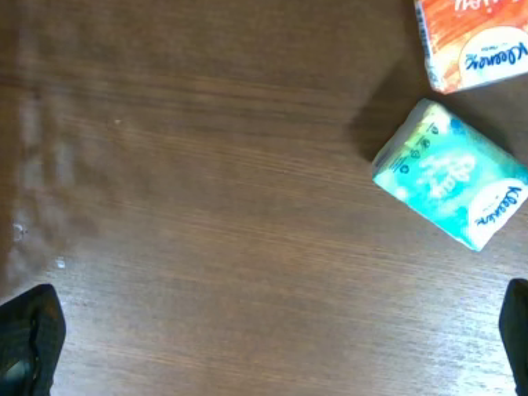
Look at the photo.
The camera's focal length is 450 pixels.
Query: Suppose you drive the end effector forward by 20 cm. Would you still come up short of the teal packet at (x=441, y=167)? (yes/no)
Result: No.
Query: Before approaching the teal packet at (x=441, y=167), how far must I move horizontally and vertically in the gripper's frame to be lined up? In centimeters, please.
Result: 8.2 cm right and 4.0 cm down.
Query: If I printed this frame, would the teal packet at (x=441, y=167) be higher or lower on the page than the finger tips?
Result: Higher.
